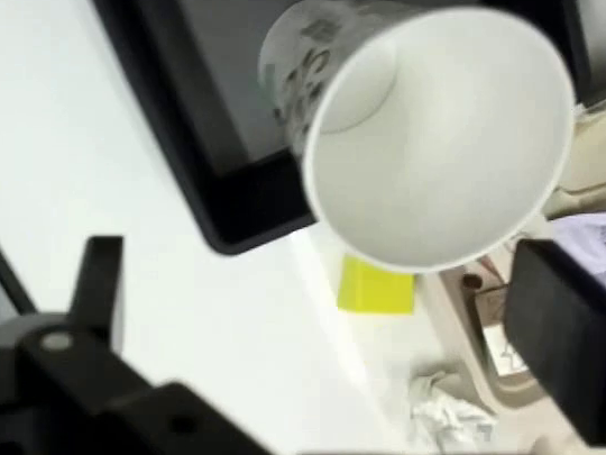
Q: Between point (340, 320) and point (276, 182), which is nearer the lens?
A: Point (276, 182)
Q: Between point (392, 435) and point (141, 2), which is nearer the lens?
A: Point (141, 2)
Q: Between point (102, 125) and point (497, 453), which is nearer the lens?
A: Point (102, 125)
